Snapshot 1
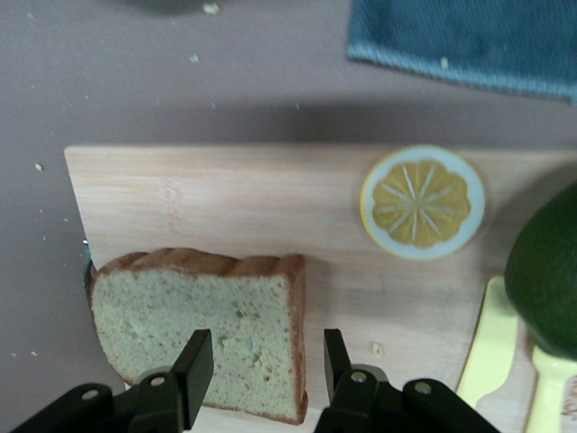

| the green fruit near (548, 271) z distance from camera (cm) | 12.9 |
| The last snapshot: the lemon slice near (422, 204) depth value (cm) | 17.2 |
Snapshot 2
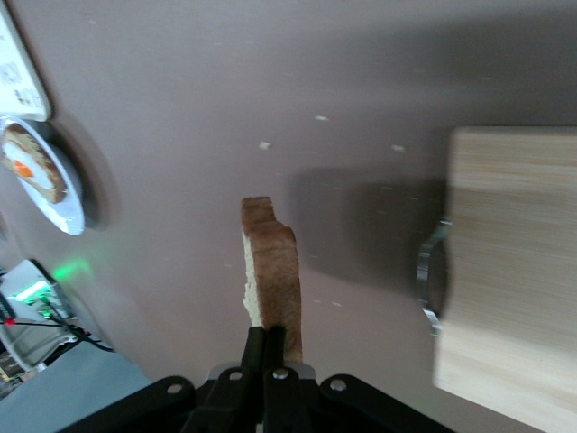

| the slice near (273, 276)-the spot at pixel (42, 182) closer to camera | slice near (273, 276) |
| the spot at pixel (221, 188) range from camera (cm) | 38.5 |
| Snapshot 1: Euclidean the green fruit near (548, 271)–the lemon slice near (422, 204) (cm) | 5.9 |
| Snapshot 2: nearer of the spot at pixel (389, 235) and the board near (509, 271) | board near (509, 271) |
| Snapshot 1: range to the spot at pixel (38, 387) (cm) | 33.0 |
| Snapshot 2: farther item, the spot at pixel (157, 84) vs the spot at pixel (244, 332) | spot at pixel (244, 332) |
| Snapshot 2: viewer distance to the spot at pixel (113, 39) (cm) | 37.1 |
